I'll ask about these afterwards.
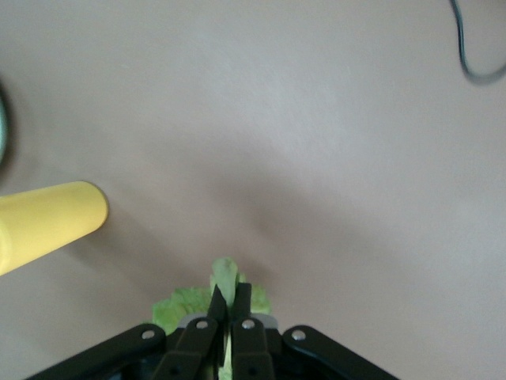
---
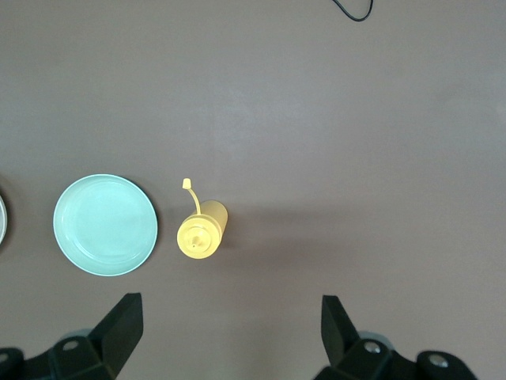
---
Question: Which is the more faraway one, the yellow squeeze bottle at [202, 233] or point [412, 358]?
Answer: Point [412, 358].

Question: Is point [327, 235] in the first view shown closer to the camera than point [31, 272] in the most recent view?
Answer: Yes.

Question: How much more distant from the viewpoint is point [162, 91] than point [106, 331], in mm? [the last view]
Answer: 458 mm.

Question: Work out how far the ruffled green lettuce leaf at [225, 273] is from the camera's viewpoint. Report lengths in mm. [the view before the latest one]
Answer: 157 mm.

